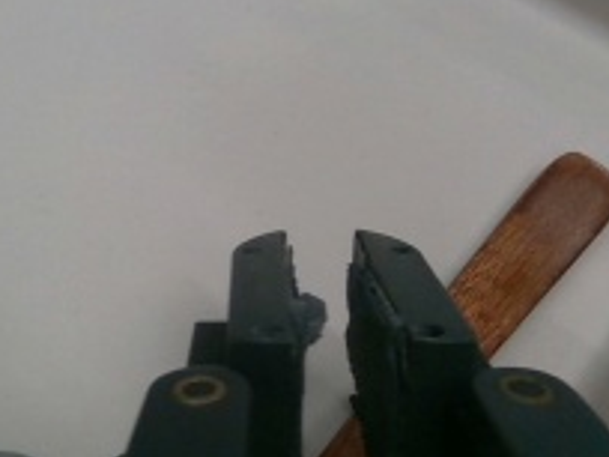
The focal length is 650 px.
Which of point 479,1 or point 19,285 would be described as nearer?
point 19,285

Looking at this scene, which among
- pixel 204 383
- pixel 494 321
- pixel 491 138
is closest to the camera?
pixel 204 383

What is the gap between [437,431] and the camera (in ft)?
0.241

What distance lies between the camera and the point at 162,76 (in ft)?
0.516

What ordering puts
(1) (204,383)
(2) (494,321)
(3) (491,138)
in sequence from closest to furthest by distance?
(1) (204,383), (2) (494,321), (3) (491,138)

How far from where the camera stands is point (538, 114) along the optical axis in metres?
0.152

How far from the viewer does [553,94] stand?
0.154 metres

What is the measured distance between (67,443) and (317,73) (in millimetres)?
99

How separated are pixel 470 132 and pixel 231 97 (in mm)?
56

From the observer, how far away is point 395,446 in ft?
0.244

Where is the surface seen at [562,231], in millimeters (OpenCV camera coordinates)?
(51, 1, 133)

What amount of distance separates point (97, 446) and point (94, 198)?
54 millimetres

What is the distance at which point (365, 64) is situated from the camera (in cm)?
15.8

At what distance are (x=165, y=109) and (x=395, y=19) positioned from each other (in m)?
0.061

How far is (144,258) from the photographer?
5.38 inches

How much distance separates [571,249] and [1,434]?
118 mm

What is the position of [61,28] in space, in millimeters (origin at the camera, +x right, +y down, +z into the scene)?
(-62, -51, 164)

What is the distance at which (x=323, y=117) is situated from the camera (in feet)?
0.499

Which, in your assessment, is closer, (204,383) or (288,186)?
(204,383)

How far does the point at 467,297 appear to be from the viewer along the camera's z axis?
0.421ft

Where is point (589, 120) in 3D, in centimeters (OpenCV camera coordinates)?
(6.4, -2.4, 15.1)

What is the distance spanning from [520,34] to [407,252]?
0.304 feet

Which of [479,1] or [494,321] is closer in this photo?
[494,321]
